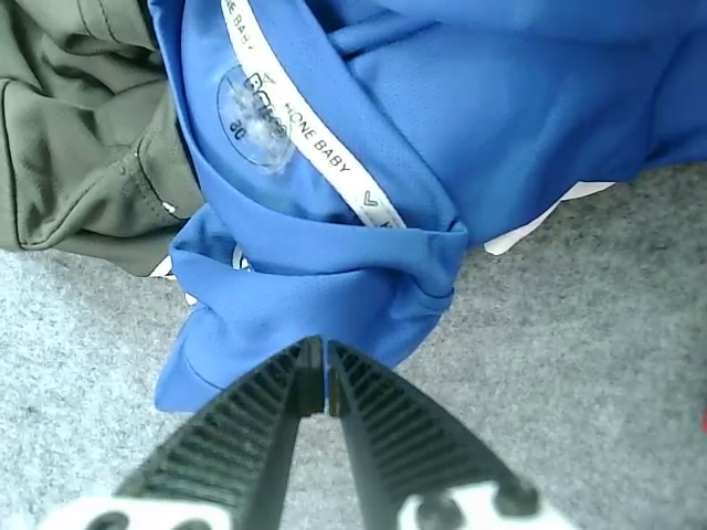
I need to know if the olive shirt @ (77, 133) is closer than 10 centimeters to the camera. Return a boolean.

false

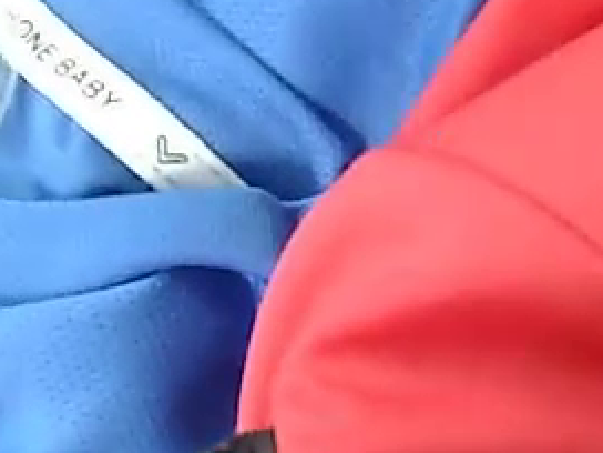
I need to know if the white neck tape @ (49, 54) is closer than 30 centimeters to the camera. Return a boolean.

true

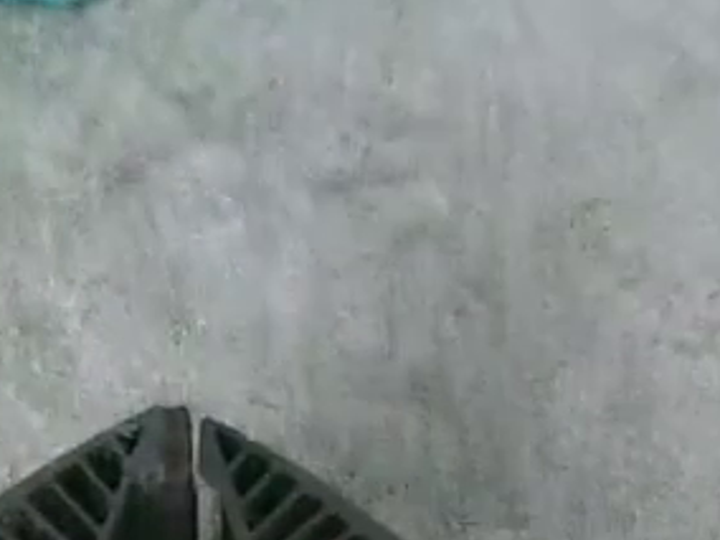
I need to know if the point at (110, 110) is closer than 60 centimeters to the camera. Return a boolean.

true

